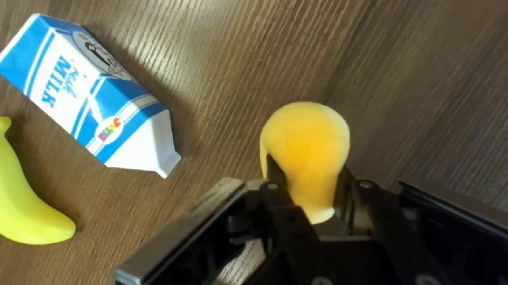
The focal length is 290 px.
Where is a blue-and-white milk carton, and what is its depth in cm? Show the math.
Position in the image: (57, 64)
Endpoints: (67, 132), (123, 68)
Apparent size = sqrt((123 - 67)^2 + (132 - 68)^2) = 85 px
Physical size ≈ 4.7 cm
Depth = focal length * physical size / apparent size = 290 * 4.7 / 85 = 16.0 cm
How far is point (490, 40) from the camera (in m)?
0.171
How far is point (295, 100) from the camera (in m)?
0.188
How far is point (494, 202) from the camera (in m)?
0.197
